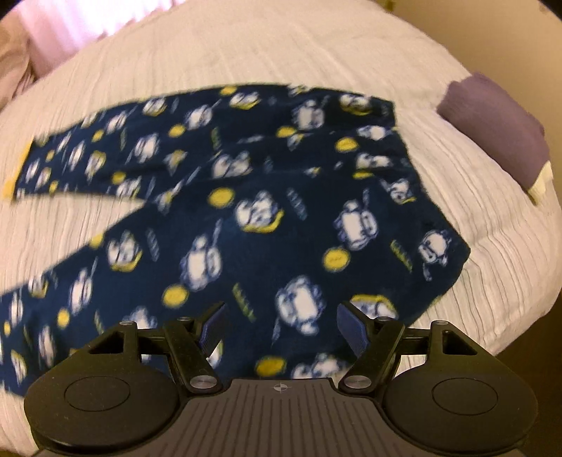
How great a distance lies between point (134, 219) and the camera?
319 mm

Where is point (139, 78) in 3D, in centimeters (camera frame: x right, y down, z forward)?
(-36.6, -42.4, 49.3)

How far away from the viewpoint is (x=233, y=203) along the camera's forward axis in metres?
0.33

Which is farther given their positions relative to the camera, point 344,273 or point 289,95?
point 289,95

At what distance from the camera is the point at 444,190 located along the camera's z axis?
1.098 ft

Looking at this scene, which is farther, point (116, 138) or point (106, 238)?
point (116, 138)

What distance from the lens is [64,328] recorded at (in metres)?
0.27

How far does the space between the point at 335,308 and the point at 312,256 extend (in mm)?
64

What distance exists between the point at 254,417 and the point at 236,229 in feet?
0.92

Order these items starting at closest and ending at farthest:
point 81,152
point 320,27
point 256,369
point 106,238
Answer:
1. point 256,369
2. point 106,238
3. point 81,152
4. point 320,27

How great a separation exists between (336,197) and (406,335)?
0.25 meters

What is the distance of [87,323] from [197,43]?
71.3 centimetres

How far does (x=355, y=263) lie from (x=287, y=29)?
66.0 cm

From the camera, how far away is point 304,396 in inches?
2.15

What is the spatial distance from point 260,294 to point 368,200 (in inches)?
6.96

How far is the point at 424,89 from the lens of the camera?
1.431 ft

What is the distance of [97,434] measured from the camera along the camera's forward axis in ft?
0.11

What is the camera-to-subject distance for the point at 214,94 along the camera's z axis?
1.404ft

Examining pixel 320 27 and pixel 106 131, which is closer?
pixel 106 131

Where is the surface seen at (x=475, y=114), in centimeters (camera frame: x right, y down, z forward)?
(35.3, -24.1, 34.4)

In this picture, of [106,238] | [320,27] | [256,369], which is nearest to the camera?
[256,369]

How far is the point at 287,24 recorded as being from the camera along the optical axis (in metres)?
0.55

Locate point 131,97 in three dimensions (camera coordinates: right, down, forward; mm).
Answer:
(-355, -343, 463)
